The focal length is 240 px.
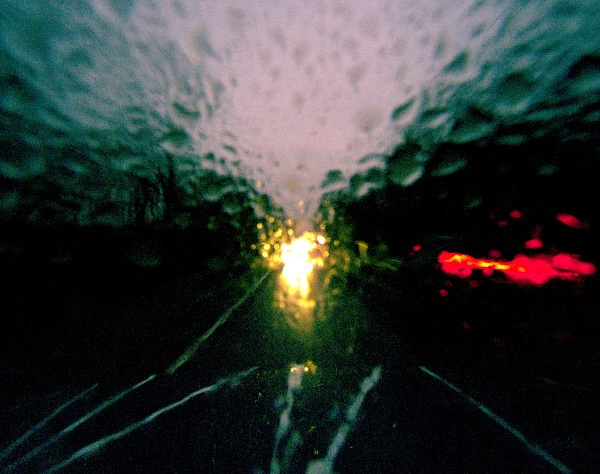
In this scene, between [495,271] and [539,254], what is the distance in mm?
593

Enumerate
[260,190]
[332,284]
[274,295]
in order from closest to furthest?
[274,295] < [332,284] < [260,190]

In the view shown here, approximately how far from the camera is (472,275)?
3.91 meters

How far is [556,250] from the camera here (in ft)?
9.31

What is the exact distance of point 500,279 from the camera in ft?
10.9

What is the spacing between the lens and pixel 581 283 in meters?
2.40

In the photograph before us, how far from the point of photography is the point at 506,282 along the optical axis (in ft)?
10.5

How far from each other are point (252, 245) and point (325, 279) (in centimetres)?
4245

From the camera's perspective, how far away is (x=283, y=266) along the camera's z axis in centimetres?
1691

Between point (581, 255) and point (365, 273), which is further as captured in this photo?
point (365, 273)

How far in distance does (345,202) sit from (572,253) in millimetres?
65796

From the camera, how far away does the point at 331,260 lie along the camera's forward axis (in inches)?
817

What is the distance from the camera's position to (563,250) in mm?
2761

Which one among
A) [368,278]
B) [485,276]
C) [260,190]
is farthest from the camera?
[260,190]

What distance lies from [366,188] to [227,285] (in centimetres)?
4585

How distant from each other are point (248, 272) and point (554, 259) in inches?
552

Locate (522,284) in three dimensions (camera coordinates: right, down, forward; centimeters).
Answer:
(273, 58, 298)

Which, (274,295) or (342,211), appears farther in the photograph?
(342,211)

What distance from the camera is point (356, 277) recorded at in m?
11.2

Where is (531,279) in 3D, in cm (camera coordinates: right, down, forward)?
(279, 51, 294)

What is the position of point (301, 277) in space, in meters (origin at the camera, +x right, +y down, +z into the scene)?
(0.04, 1.93, 11.64)

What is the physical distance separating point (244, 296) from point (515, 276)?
667cm
